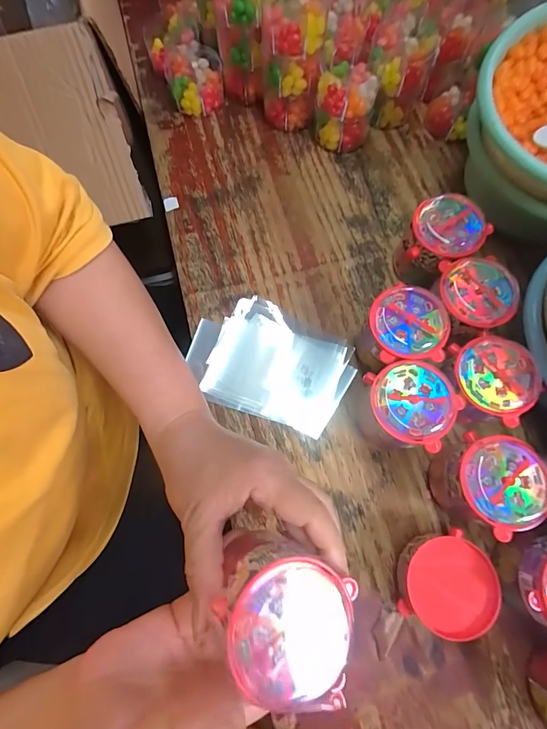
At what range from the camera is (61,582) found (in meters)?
0.322

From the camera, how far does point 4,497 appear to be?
20.0 centimetres

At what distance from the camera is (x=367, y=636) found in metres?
0.292

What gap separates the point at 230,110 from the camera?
0.453 meters

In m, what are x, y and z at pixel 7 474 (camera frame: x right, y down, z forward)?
(-0.146, 0.061, 0.201)

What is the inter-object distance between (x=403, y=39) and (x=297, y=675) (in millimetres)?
536

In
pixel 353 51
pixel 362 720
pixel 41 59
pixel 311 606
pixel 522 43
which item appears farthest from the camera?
pixel 353 51

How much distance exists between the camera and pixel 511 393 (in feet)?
0.926

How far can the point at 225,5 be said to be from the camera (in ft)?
1.202

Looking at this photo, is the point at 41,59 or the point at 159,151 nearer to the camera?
the point at 41,59

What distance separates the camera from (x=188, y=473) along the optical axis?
22.5cm

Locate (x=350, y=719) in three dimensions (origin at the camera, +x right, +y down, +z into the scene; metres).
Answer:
(0.058, 0.268, 0.277)

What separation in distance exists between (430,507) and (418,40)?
46.7 centimetres

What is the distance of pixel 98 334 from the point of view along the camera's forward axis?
0.822ft

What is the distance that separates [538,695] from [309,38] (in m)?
0.588

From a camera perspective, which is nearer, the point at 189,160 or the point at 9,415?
the point at 9,415

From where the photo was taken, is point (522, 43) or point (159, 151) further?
point (159, 151)

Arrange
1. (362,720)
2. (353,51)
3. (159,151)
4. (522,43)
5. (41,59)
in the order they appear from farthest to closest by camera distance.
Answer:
(159,151) → (353,51) → (41,59) → (522,43) → (362,720)

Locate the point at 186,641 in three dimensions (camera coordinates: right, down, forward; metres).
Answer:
(-0.052, 0.163, 0.217)

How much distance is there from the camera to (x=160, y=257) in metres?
0.711

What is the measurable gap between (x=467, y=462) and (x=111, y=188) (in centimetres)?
44.1

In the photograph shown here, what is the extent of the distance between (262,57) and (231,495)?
0.444 m

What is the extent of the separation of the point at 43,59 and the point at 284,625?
0.506 metres
